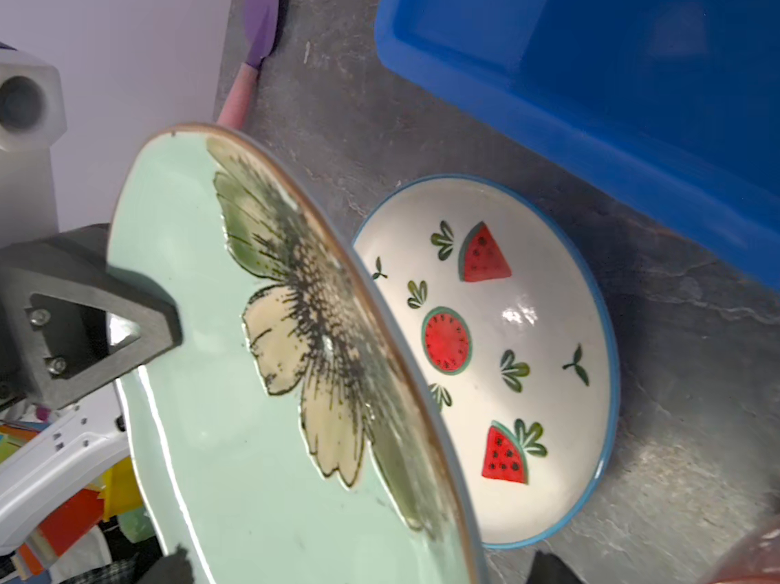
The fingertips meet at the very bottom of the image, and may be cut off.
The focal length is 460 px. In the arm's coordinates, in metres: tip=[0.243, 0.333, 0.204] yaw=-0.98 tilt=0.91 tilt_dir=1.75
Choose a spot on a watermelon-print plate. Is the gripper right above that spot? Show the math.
Watermelon-print plate: pixel (481, 275)
Where the gripper would land: (663, 387)
Error right in the picture ~ -0.087 m
Error up in the picture ~ 0.048 m
Picture right, in the arm's axes = (cos(yaw), sin(yaw)) = (cos(-0.98), sin(-0.98)) = (0.557, -0.830)
Picture up, in the arm's axes = (-sin(yaw), cos(yaw)) = (0.830, 0.557)
Move = error right * picture right + error up * picture up = -0.087 * (0.557, -0.830) + 0.048 * (0.830, 0.557) = (-0.009, 0.099) m
New position = tip + move = (0.243, 0.333) + (-0.009, 0.099) = (0.234, 0.432) m
Distance to move = sqrt((-0.009)**2 + 0.099**2) = 0.099 m
Lined up (within 0.02 m)? 0.099 >= 0.02, so no
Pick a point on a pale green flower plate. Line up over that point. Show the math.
Pale green flower plate: pixel (298, 473)
Where the gripper would land: (663, 387)
Error right in the picture ~ -0.057 m
Error up in the picture ~ -0.006 m
Picture right, in the arm's axes = (cos(yaw), sin(yaw)) = (cos(-0.98), sin(-0.98)) = (0.557, -0.830)
Picture up, in the arm's axes = (-sin(yaw), cos(yaw)) = (0.830, 0.557)
Move = error right * picture right + error up * picture up = -0.057 * (0.557, -0.830) + (-0.006) * (0.830, 0.557) = (-0.037, 0.044) m
New position = tip + move = (0.243, 0.333) + (-0.037, 0.044) = (0.206, 0.377) m
Distance to move = sqrt((-0.037)**2 + 0.044**2) = 0.057 m
Already lined up (within 0.02 m)? 0.057 >= 0.02, so no
